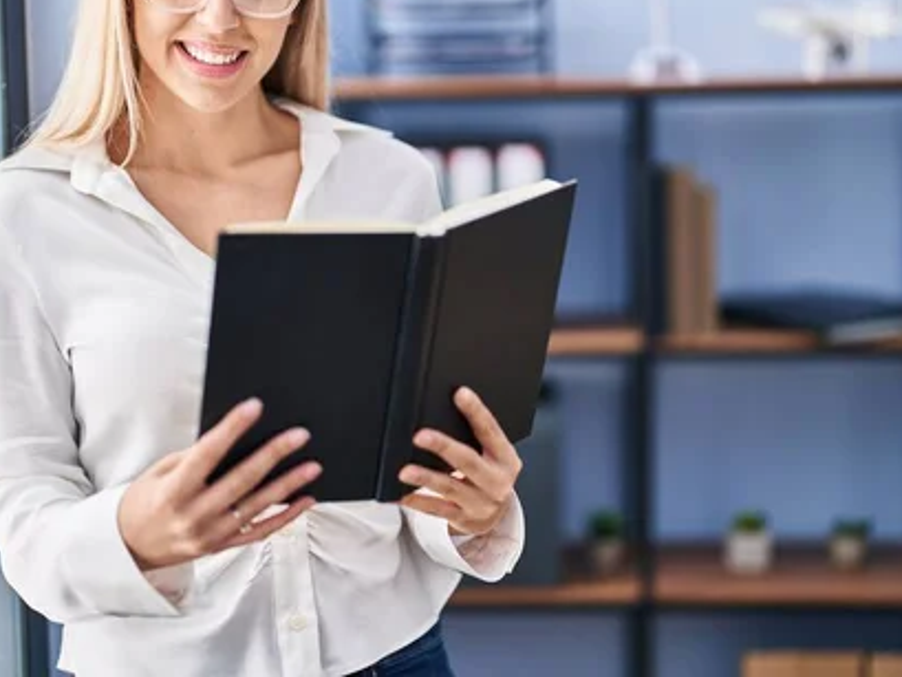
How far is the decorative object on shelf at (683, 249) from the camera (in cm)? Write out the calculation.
Edges: (686, 166), (688, 333)
Real span ≈ 29.5 cm
Span in pixels = √((688 − 686)² + (333 − 166)²) = 167 px
Focal length ≈ 1680 px
Distance from the camera = focal length × real span / span in pixels = 1680 × 29.5 / 167 = 296.8 cm
